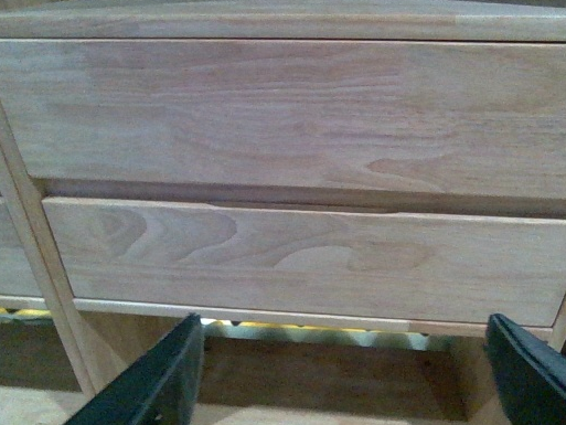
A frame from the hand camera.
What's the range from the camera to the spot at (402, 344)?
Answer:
86.9 cm
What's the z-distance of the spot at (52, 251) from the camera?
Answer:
49.1 cm
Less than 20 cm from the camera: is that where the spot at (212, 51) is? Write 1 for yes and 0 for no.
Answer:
0
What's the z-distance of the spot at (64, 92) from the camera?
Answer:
39.7 cm
